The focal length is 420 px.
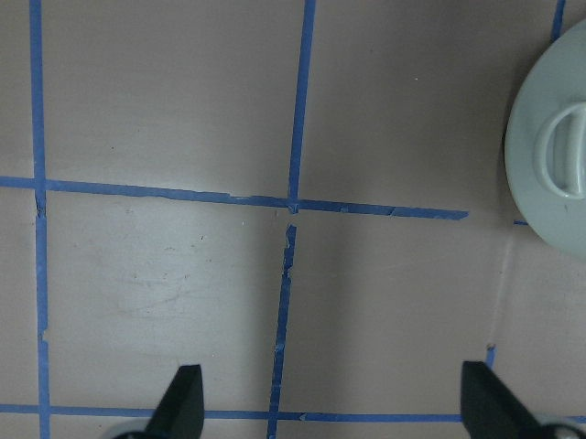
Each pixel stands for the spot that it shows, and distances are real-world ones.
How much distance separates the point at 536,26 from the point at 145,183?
40.8cm

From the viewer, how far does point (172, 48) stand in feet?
1.262

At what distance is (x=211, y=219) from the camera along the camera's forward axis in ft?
1.376

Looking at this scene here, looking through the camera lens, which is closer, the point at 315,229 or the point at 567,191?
the point at 567,191

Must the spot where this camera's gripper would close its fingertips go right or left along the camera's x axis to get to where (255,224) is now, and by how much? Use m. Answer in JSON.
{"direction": "left", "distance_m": 0.053}

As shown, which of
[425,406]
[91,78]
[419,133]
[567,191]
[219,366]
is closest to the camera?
[567,191]

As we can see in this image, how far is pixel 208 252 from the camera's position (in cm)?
42.6

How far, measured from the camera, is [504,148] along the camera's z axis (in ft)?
1.419

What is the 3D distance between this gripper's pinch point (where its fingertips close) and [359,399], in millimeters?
350

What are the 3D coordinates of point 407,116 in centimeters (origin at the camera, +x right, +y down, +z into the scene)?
(11.0, -10.3, 41.7)

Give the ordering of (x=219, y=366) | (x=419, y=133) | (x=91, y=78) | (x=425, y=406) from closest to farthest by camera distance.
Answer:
1. (x=91, y=78)
2. (x=419, y=133)
3. (x=219, y=366)
4. (x=425, y=406)

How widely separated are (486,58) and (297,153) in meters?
0.206

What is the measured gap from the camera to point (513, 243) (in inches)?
17.89

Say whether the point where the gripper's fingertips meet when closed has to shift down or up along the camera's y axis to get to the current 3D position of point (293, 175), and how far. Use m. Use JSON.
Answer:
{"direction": "up", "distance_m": 0.103}

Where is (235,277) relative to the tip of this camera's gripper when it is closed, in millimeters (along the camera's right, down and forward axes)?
(-74, 0, 274)

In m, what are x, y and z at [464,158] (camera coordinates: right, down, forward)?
(0.171, -0.064, 0.430)

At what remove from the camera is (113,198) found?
40.7 centimetres

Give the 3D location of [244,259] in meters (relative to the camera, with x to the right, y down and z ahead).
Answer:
(-0.052, 0.039, 0.431)

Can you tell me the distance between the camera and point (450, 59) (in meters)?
0.410

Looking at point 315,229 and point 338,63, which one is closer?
point 338,63

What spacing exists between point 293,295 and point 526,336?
27.1 cm

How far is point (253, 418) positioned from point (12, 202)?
1.081 ft

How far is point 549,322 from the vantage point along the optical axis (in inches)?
18.82

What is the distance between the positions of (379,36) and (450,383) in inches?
15.01

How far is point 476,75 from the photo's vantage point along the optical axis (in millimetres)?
415

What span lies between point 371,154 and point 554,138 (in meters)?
0.156
